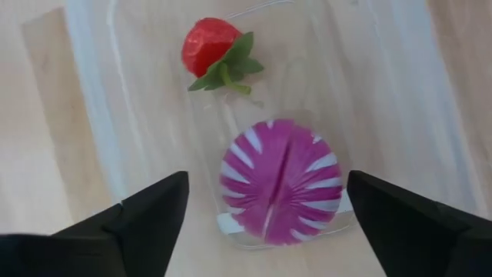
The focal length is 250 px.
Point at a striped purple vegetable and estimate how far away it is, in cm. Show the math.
Location: (280, 180)
Opposite edges: (237, 137), (325, 226)
Size in pixels = √((325 − 237)² + (226 − 137)²) = 125 px
Physical size ≈ 5.1 cm
Distance = focal length × physical size ÷ size in pixels = 250 × 5.1 ÷ 125 = 10.2 cm
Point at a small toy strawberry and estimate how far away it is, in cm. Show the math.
Location: (217, 47)
Opposite edges: (181, 52), (249, 57)
Size in pixels = √((249 − 181)² + (57 − 52)²) = 68 px
Physical size ≈ 3.3 cm
Distance = focal length × physical size ÷ size in pixels = 250 × 3.3 ÷ 68 = 12.1 cm
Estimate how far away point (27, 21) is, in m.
0.162
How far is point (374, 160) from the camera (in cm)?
12.9
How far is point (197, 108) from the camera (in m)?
0.143
